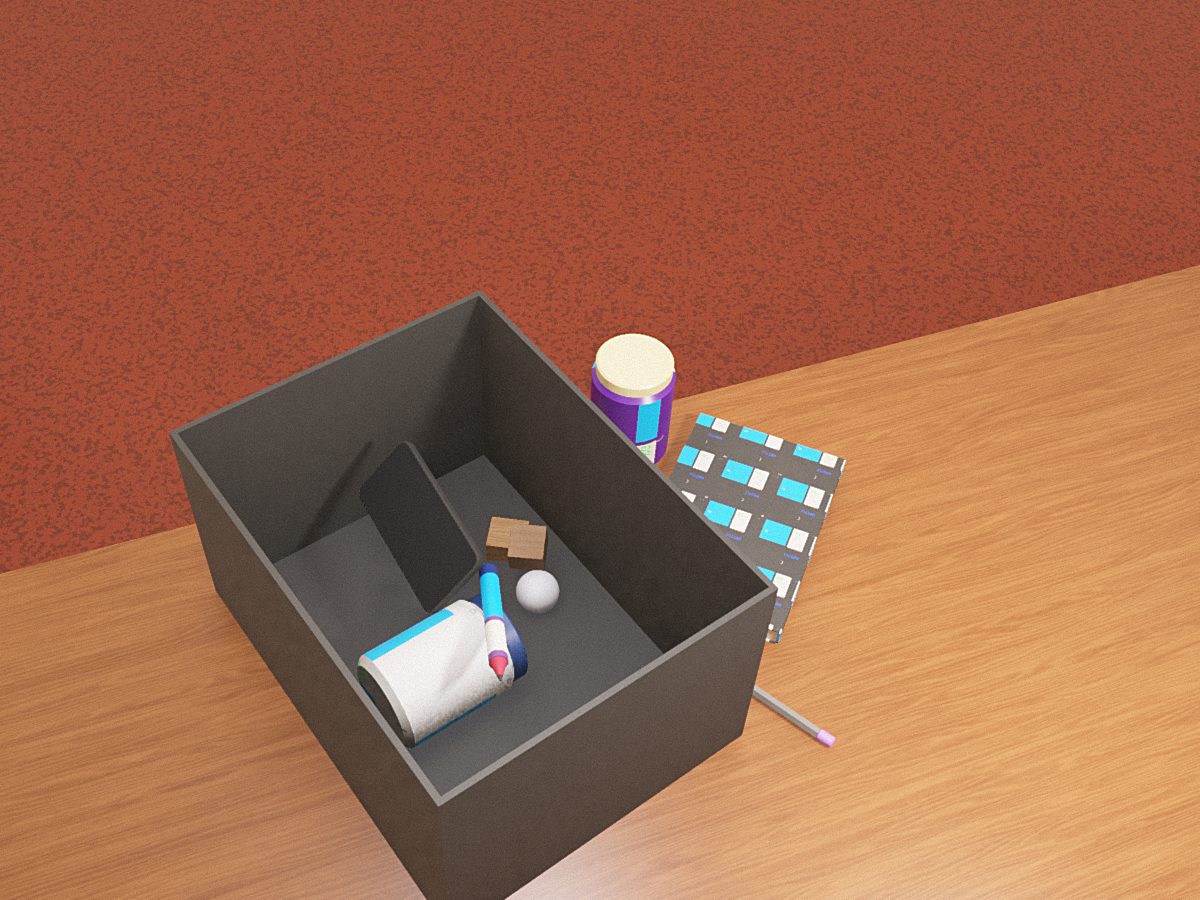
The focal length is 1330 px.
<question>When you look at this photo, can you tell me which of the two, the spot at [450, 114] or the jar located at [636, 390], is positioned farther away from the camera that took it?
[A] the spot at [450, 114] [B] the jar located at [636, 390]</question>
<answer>[A]</answer>
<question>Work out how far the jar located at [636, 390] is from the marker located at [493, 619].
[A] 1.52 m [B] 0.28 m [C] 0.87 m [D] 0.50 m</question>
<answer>[B]</answer>
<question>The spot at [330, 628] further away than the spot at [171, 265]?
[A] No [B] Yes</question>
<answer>[A]</answer>
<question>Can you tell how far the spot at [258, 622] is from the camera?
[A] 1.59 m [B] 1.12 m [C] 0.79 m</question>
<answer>[B]</answer>
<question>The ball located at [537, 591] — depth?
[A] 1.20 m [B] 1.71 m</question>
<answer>[A]</answer>
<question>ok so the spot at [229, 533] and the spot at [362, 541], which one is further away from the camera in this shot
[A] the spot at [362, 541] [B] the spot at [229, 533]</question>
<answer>[A]</answer>
